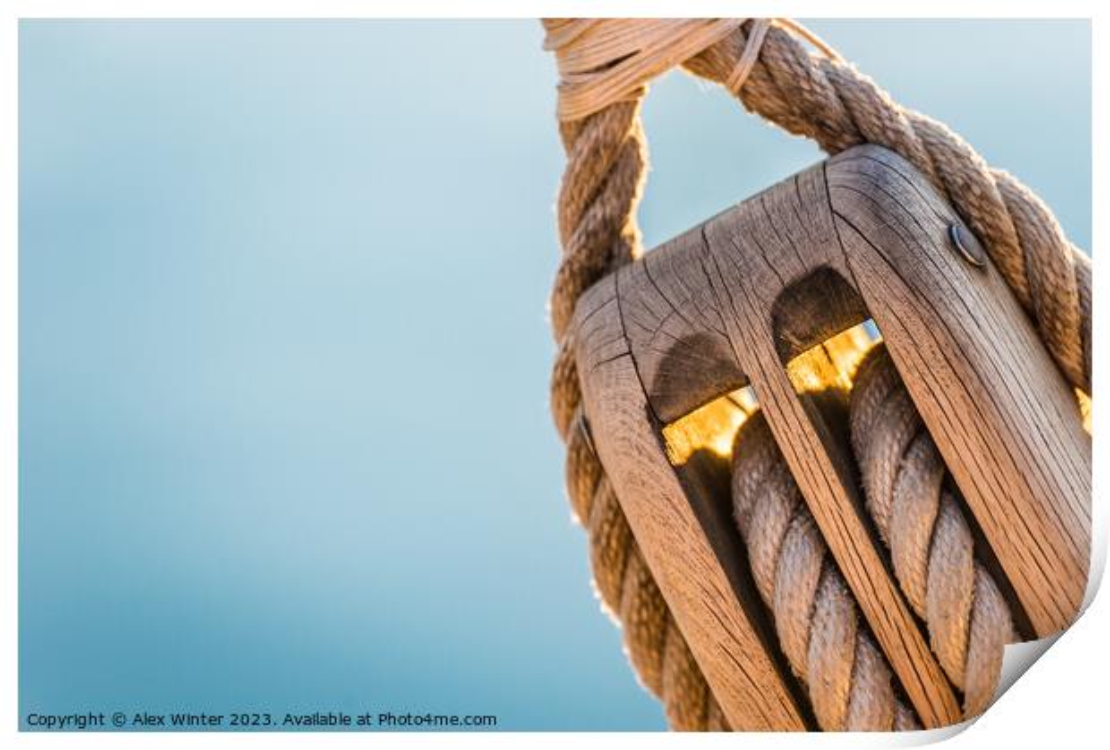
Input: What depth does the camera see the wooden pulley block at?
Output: About 62.6 centimeters.
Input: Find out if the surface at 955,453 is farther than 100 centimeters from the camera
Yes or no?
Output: No.
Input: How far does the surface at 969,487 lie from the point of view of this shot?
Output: About 61.2 centimeters.
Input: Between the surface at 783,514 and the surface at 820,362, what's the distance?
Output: About 5.3 centimeters.
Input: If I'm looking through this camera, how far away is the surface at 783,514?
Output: About 63.3 centimeters.
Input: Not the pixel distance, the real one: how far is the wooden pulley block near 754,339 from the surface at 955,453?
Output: About 6.9 centimeters.
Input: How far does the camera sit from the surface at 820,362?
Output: About 65.2 centimeters.
